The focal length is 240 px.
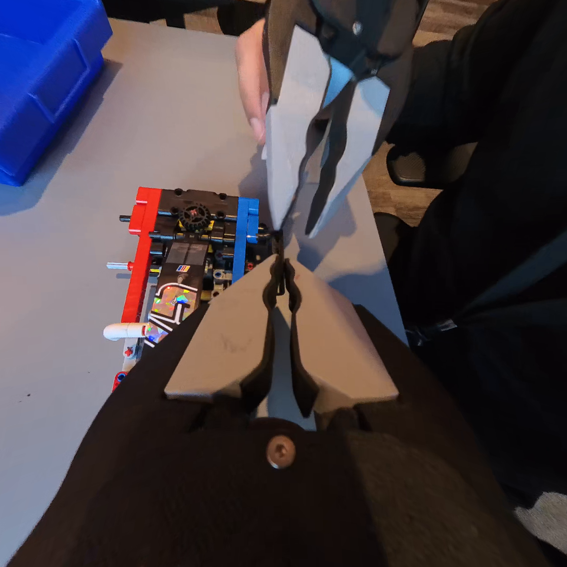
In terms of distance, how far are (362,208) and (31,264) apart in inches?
11.93

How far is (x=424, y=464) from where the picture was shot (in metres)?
0.048

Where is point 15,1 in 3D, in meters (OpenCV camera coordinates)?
(-0.266, -0.281, 0.239)

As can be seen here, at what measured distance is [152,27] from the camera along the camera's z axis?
31.3 centimetres

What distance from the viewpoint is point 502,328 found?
0.657ft

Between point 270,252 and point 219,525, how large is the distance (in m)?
0.152

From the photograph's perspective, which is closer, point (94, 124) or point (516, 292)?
point (516, 292)

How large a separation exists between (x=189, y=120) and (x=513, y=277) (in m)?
0.345

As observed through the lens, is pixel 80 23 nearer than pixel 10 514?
No

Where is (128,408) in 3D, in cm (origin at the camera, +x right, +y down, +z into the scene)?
(-3.9, 3.1, 6.1)

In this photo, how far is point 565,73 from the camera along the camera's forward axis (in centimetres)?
16.5

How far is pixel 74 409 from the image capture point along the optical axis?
0.166 meters

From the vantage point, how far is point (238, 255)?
173mm

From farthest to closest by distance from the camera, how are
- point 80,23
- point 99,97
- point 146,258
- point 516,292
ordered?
1. point 99,97
2. point 80,23
3. point 516,292
4. point 146,258

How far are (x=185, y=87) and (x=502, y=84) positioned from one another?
0.340 meters

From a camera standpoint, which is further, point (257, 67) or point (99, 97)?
point (99, 97)

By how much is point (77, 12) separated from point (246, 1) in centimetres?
20.5

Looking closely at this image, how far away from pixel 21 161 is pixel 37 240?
0.062 m

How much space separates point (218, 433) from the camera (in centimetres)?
5.3

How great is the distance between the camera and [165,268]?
14.2 cm

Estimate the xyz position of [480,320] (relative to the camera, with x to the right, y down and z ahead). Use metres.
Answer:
(0.171, 0.031, 0.213)

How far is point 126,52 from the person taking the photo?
11.42 inches

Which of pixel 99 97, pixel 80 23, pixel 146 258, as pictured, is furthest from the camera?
pixel 99 97
